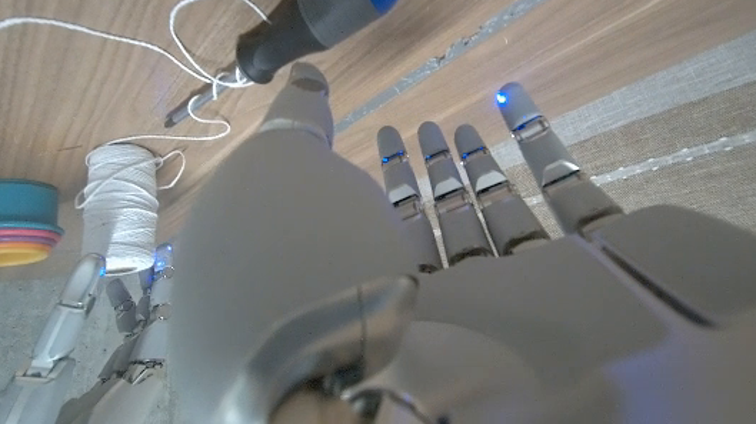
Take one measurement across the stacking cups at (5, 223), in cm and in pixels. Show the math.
Real span ≈ 8.0 cm
Edge pixels: (5, 180), (5, 266)
Apparent span = 266 - 180 = 86 px
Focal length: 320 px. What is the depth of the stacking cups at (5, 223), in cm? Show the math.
Distance from the camera = focal length · real span / apparent span = 320 · 8.0 / 86 = 29.8 cm
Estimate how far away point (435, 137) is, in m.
0.135
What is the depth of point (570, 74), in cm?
33.7
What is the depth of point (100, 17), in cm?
17.6
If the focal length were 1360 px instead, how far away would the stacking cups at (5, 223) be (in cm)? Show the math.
Distance from the camera = focal length · real span / apparent span = 1360 · 8.0 / 86 = 126.5 cm
